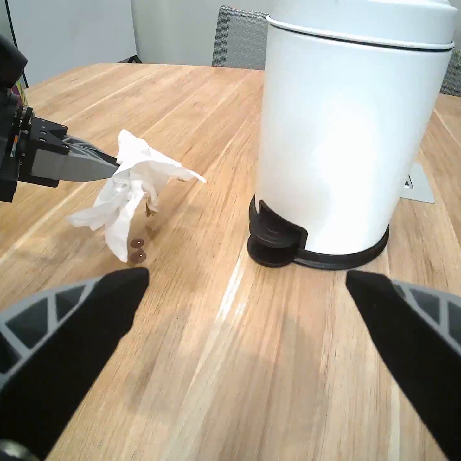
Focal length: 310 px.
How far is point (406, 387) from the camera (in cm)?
7.1
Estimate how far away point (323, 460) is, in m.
0.192
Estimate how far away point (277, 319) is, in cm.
28.8
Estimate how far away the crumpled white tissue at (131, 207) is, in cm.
30.4
